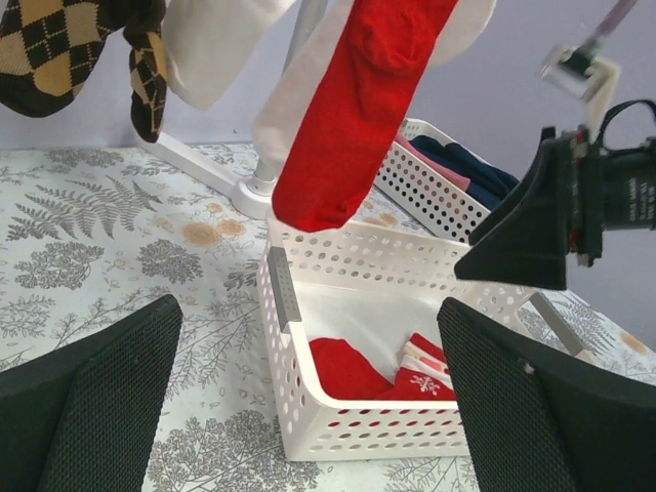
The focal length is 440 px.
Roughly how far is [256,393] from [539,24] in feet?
2.484

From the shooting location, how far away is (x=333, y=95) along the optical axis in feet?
0.852

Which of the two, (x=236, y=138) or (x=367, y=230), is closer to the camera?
(x=367, y=230)

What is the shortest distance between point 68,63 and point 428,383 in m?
0.385

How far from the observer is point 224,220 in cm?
50.3

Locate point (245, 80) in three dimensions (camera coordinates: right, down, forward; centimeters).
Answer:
(-12.2, -24.4, 64.8)

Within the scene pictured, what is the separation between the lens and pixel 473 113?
84.4 centimetres

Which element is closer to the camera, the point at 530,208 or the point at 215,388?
the point at 530,208

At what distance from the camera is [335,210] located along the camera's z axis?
0.308 metres

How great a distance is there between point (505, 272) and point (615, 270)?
1.773 feet

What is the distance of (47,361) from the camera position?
0.297 ft

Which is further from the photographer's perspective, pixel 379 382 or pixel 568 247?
pixel 379 382

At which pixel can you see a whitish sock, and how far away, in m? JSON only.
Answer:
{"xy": [214, 46], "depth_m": 0.368}

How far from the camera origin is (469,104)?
0.842 meters

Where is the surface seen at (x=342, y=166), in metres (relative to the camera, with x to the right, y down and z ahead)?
(0.009, -0.051, 0.285)

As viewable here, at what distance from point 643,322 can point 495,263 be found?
1.875ft

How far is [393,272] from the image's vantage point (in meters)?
0.486

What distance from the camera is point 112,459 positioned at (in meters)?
0.098
